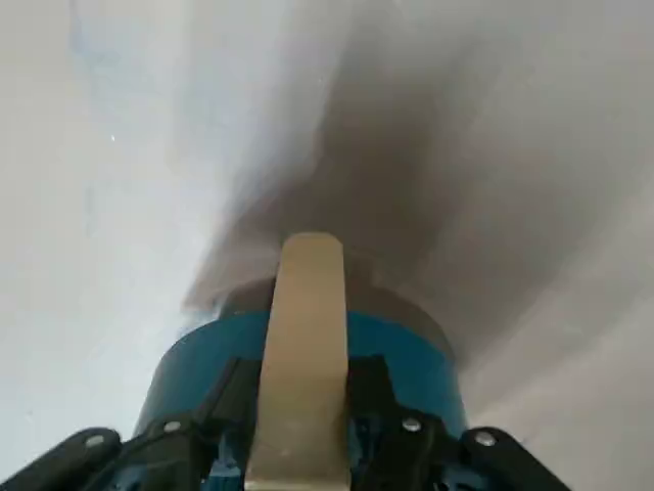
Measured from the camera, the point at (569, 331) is 0.280 m away.
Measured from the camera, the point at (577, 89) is 0.182 m away.
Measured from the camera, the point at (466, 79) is 0.181 m away.
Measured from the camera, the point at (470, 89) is 0.184 m away.
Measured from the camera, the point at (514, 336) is 0.286 m away.
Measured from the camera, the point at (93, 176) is 0.220 m away.
